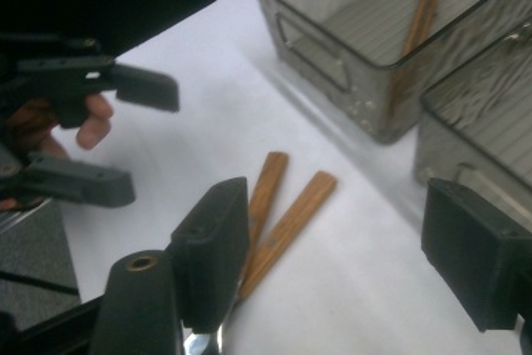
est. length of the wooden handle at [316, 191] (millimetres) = 95
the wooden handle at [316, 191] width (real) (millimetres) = 16
